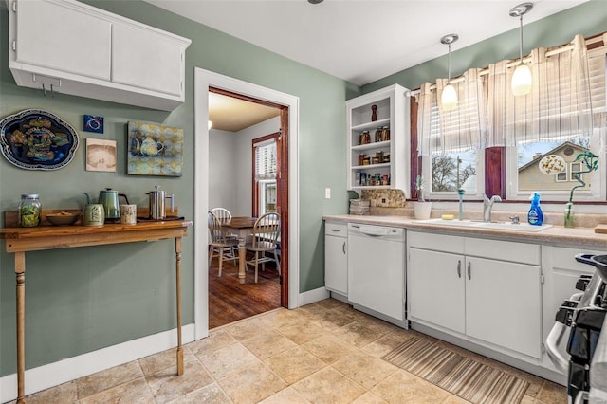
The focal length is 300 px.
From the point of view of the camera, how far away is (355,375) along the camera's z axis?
1968mm

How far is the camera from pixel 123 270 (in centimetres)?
211

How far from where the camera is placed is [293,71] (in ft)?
10.2

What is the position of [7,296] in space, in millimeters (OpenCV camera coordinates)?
(-1707, 544, 1741)

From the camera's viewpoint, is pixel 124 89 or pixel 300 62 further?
pixel 300 62

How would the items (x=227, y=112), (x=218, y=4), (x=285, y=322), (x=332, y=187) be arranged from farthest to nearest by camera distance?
(x=227, y=112), (x=332, y=187), (x=285, y=322), (x=218, y=4)

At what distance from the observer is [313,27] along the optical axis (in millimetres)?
2512

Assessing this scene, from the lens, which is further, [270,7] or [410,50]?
[410,50]

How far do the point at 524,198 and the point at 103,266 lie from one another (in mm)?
3238

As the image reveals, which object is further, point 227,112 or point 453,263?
point 227,112

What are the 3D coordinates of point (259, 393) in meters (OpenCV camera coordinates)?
(-0.26, 1.13, 1.79)

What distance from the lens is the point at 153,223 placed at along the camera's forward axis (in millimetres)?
1882

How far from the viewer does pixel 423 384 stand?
1.86 m

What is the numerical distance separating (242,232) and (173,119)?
207 centimetres

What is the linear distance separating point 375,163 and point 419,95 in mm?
840

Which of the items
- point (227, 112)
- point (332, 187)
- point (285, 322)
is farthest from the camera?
point (227, 112)

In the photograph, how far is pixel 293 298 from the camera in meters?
3.10

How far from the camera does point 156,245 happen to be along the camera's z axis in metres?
2.24

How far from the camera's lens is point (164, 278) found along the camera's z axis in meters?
2.29

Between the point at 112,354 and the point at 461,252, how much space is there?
2545 millimetres

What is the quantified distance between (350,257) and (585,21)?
2566 millimetres

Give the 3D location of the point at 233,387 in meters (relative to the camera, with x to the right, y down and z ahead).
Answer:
(-0.42, 1.13, 1.84)

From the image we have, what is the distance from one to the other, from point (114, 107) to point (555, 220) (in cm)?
332
